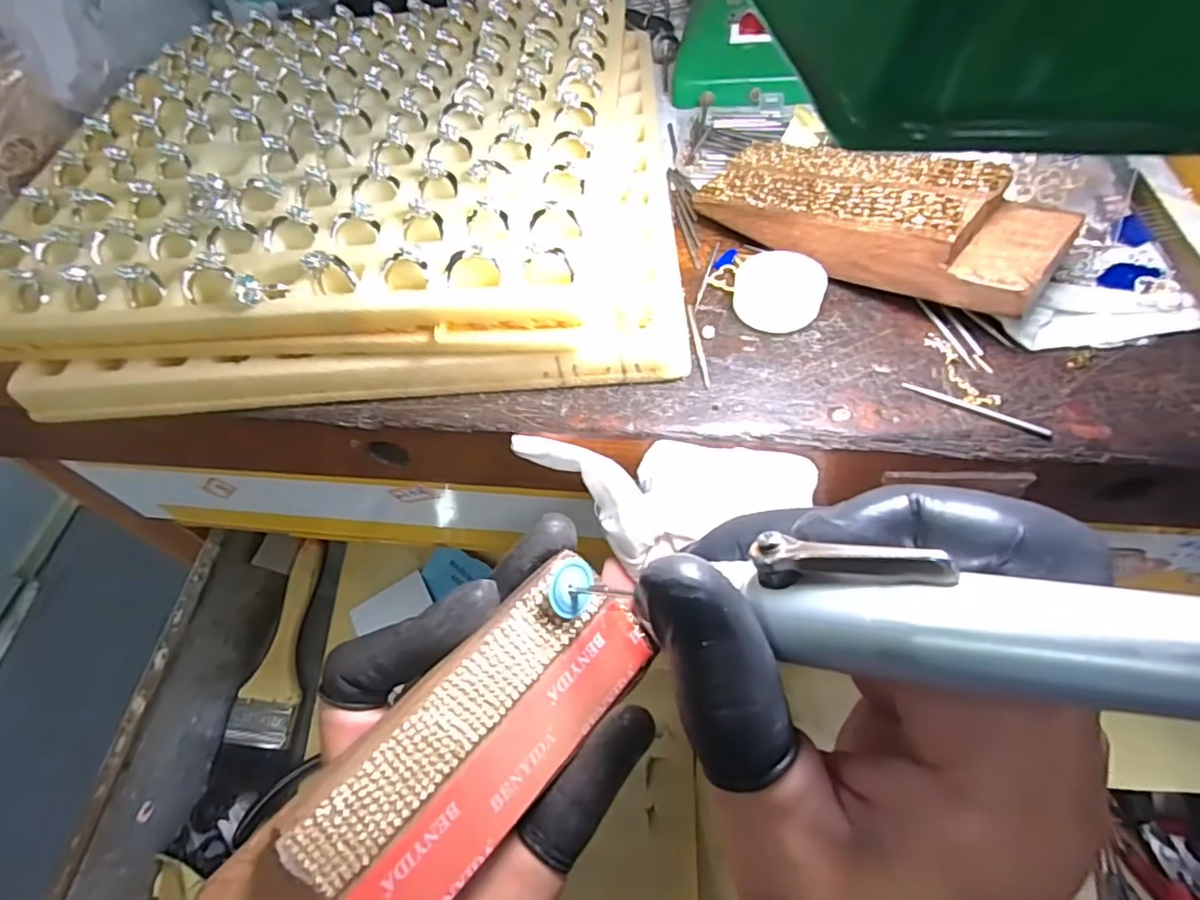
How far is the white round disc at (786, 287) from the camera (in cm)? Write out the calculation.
Edge pixels: (732, 290), (827, 290)
Physical size ≈ 3.6 cm
Apparent size = 827 − 732 = 95 px
Focal length ≈ 580 px
Distance = focal length × physical size ÷ apparent size = 580 × 3.6 ÷ 95 = 22.0 cm
